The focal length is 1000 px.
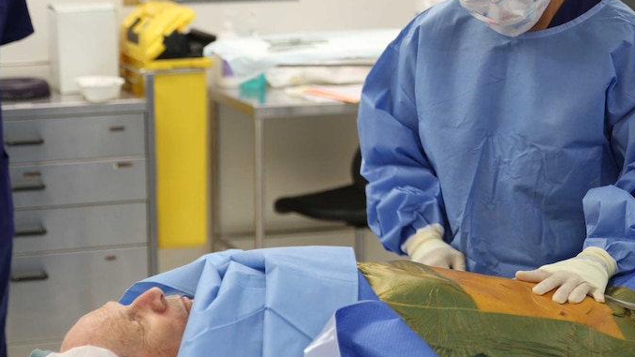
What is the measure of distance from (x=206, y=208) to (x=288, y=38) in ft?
2.22

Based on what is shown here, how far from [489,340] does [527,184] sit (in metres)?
0.40

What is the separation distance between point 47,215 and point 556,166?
6.06 ft

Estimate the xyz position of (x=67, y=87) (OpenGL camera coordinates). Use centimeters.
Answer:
(-80, 29, -321)

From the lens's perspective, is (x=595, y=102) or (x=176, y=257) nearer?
(x=595, y=102)

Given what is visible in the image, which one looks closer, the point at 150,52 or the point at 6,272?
the point at 6,272

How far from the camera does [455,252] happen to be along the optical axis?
1.79 metres

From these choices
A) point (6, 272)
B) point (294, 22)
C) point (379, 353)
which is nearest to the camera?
point (379, 353)

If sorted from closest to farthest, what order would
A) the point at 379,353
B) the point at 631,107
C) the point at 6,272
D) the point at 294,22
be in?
the point at 379,353 < the point at 631,107 < the point at 6,272 < the point at 294,22

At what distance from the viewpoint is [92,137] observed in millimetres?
3077

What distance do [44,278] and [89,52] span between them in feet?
2.39

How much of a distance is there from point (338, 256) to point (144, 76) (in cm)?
174

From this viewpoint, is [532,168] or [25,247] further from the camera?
[25,247]

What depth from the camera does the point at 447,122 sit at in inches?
71.6

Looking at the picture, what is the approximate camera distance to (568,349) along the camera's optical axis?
4.69 ft

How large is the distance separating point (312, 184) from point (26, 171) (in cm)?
119

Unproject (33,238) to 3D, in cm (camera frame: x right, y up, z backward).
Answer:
(-87, -18, -307)

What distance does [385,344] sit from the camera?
139 centimetres

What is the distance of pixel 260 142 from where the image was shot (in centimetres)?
317

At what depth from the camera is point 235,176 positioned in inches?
148

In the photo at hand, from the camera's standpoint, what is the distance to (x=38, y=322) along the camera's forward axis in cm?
314

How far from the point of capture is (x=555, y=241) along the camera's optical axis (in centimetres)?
175

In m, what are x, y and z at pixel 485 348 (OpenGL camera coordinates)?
(0.24, -0.24, -1.43)
